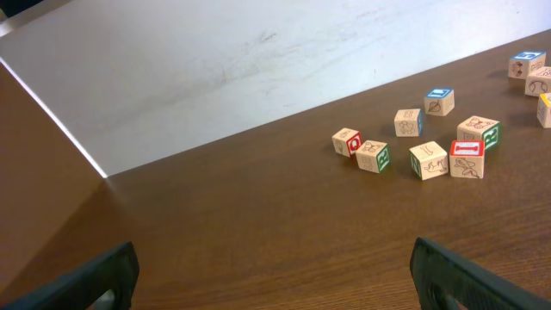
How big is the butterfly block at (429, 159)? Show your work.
Real span ≈ 3.9 cm
Opposite edges: (425, 144), (434, 176)
Apparent span = √((434 − 425)² + (176 − 144)²) = 33 px
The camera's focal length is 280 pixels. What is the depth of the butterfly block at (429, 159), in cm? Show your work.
Distance from the camera = focal length × real span ÷ apparent span = 280 × 3.9 ÷ 33 = 33.1 cm
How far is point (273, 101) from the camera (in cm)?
61.1
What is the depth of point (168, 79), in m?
0.590
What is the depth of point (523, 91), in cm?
40.0
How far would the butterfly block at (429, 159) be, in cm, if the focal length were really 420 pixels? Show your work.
Distance from the camera = focal length × real span ÷ apparent span = 420 × 3.9 ÷ 33 = 49.6 cm
